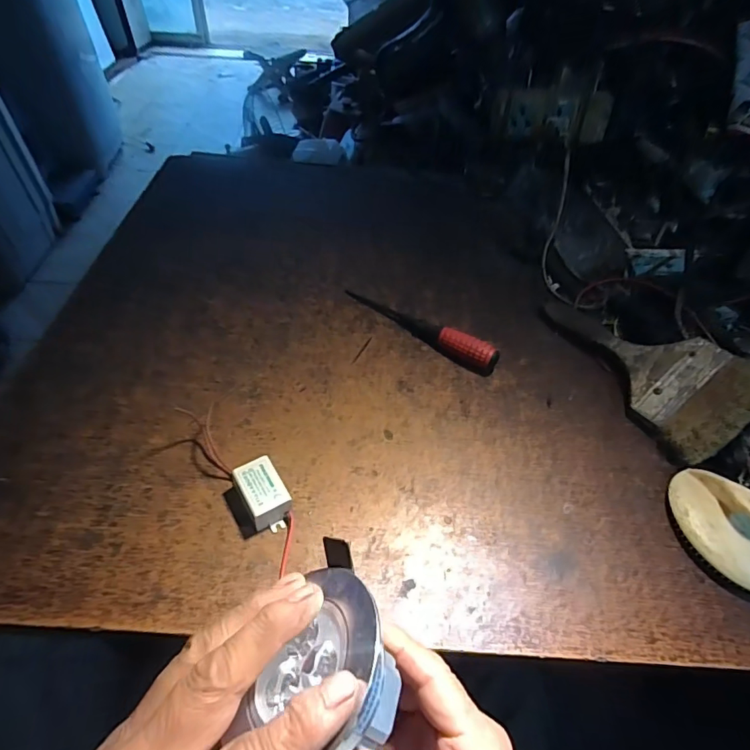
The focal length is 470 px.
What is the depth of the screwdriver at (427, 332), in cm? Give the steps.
Opposite edges: (345, 290), (496, 366)
Actual span across the line of sight ≈ 16.4 cm
Span in pixels = sqrt((496 - 345)^2 + (366 - 290)^2) = 169 px
Distance from the camera = focal length * actual span / span in pixels = 470 * 16.4 / 169 = 45.6 cm
